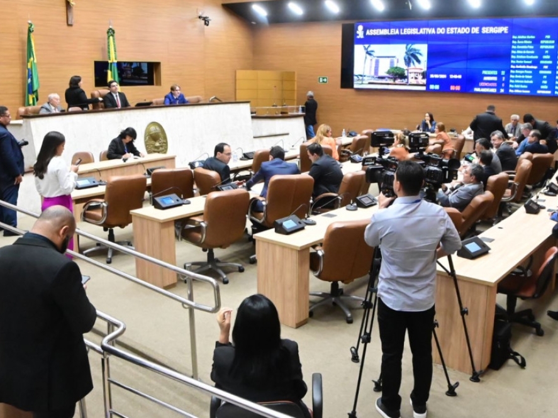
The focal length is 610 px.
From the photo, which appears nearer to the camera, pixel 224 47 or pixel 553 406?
pixel 553 406

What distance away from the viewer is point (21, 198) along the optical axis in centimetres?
840

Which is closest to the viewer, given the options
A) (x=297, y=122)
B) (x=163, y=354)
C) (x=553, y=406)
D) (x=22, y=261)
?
(x=22, y=261)

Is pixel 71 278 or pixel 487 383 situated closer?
pixel 71 278

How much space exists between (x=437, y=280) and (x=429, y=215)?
103 centimetres

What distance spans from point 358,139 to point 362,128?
4906 millimetres

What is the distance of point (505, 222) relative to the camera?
559cm

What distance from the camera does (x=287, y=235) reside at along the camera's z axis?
5055mm

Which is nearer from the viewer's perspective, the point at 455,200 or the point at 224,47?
the point at 455,200

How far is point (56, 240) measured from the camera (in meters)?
2.62

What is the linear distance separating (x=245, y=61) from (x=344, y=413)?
1504cm

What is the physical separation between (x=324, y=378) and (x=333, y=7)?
13.1m

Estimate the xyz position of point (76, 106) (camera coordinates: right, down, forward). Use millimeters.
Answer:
(-3606, -1830, 11096)

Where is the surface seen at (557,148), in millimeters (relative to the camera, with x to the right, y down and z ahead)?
(5118, -1124, 10955)

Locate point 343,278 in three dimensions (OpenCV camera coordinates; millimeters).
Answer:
(533, 574, 4986)

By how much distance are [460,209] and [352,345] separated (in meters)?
2.30

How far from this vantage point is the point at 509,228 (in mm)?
5395

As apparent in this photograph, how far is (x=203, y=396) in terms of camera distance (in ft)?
12.8

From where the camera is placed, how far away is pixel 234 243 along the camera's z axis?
24.4ft

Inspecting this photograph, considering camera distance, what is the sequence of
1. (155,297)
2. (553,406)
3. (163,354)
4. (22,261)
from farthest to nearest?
(155,297), (163,354), (553,406), (22,261)

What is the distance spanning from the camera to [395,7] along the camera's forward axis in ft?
48.0

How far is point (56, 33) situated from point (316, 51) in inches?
275

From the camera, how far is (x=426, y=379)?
3494mm
